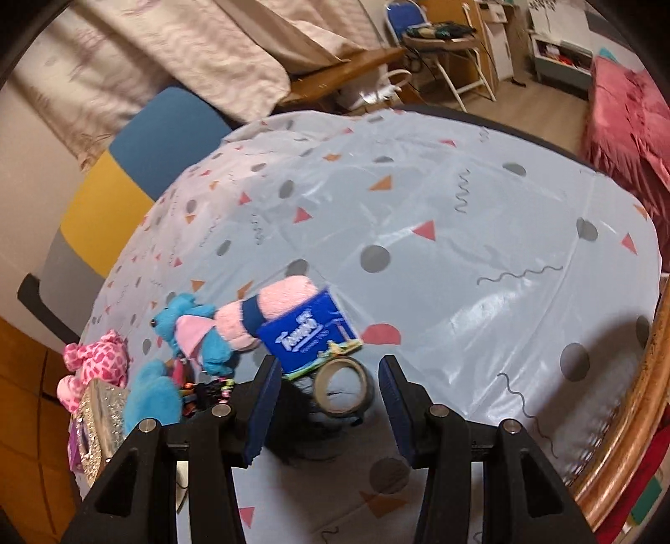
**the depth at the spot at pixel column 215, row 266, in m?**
Approximately 0.367 m.

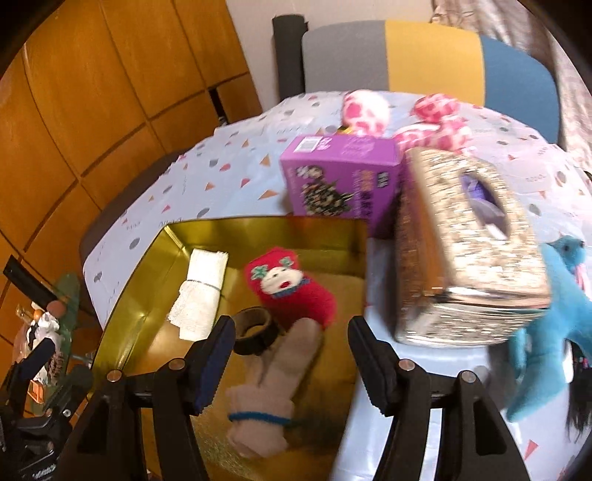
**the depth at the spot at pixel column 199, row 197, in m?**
Approximately 0.416 m.

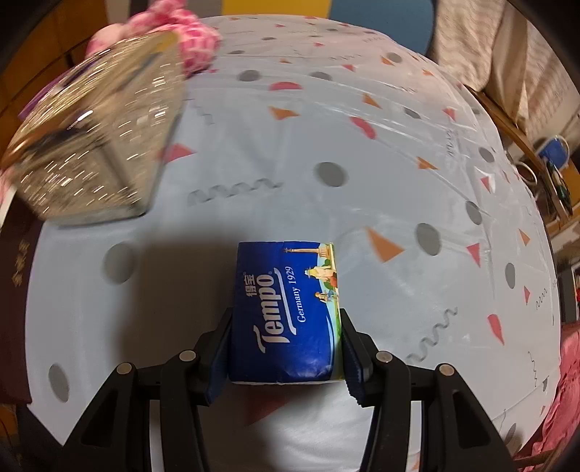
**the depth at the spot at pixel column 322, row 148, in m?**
Approximately 0.181 m.

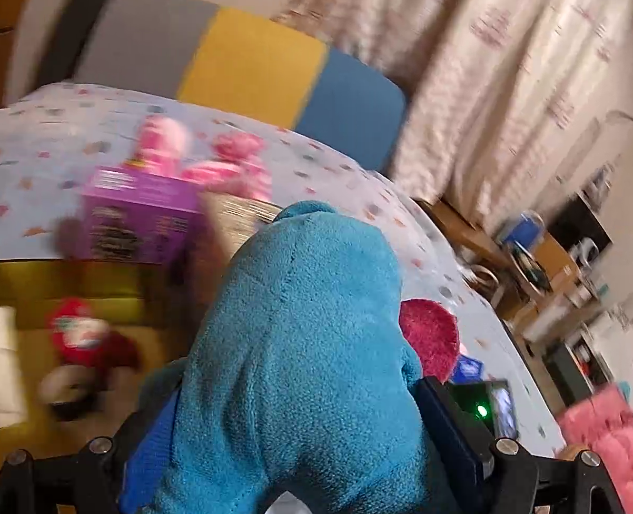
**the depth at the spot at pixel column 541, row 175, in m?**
Approximately 1.652 m.

